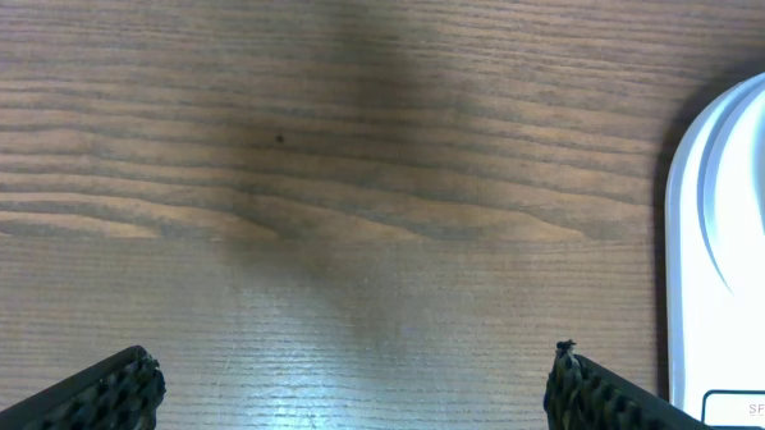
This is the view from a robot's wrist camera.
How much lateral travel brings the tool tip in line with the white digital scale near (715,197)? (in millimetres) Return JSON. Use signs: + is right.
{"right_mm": 168}
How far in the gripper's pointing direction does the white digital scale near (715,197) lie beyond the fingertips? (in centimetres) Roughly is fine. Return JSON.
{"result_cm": 11}
